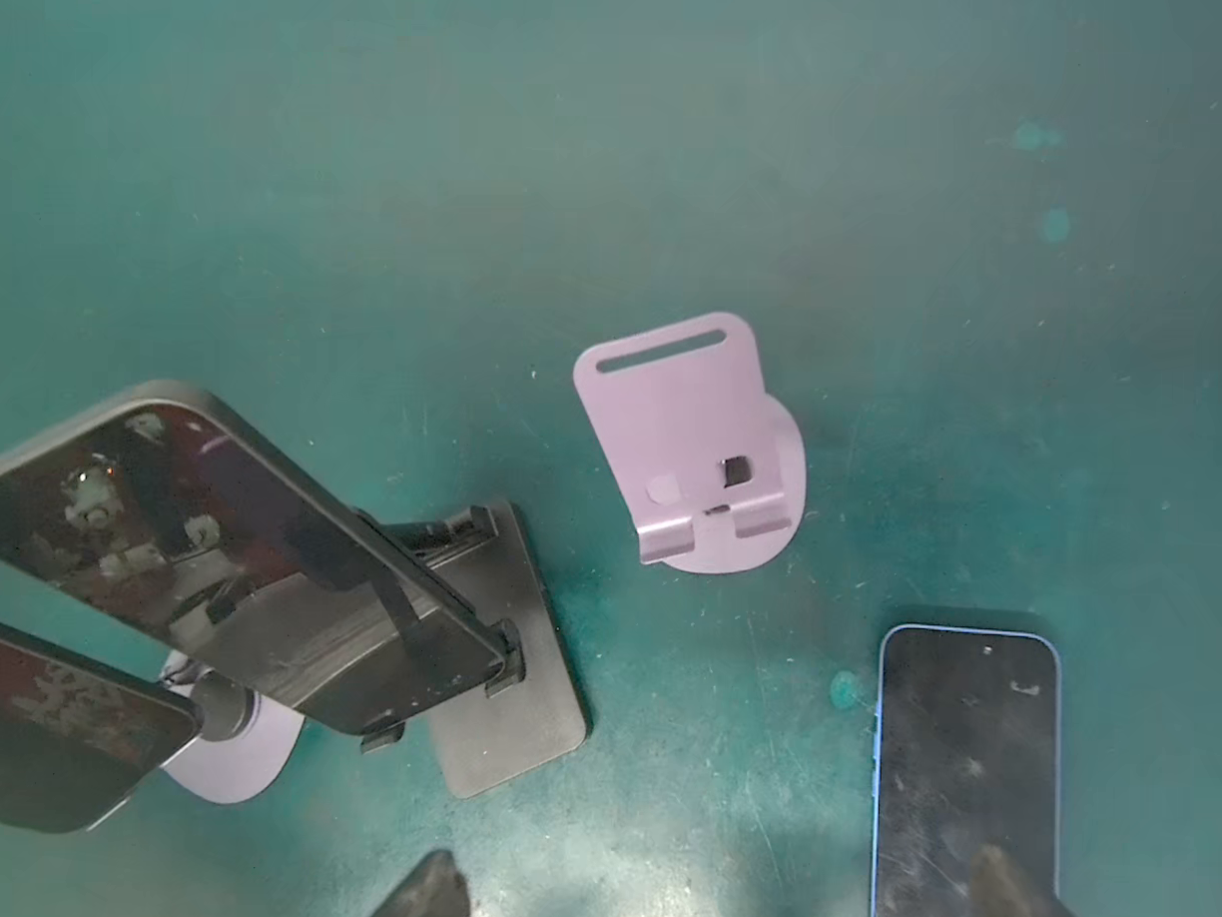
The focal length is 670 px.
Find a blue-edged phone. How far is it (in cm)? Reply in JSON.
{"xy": [972, 687], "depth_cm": 27.9}
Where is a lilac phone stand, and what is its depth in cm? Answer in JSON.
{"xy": [699, 438], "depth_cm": 23.4}
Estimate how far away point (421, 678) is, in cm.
24.9
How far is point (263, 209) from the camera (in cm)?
37.1
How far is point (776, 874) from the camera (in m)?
0.29
